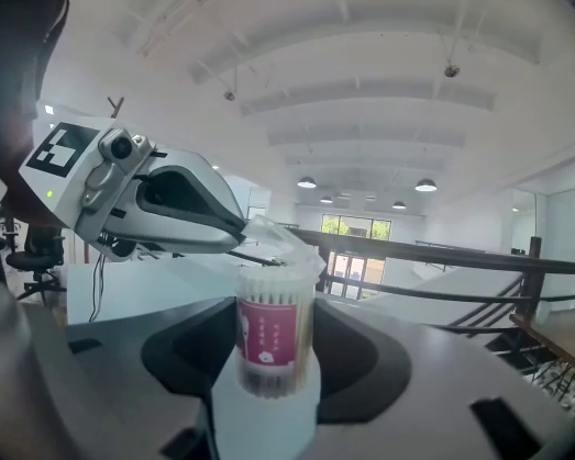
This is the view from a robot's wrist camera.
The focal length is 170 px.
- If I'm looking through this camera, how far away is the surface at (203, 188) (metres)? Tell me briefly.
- The distance between the lens and the surface at (203, 188) is 0.11m.
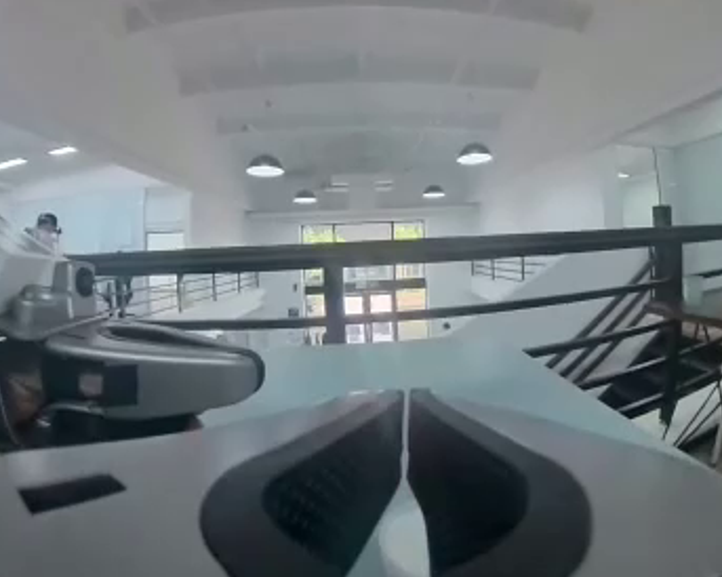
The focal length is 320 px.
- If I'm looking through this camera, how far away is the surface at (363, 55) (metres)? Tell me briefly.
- The distance between the lens and the surface at (363, 55) is 3.58m.
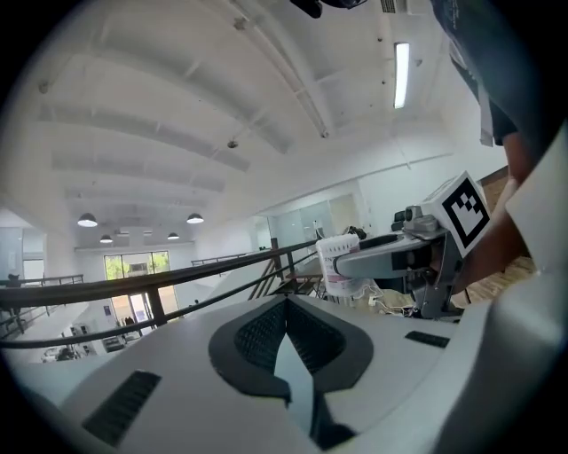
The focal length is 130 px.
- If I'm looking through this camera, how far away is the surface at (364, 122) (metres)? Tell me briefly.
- The distance between the lens and the surface at (364, 122) is 2.32m.
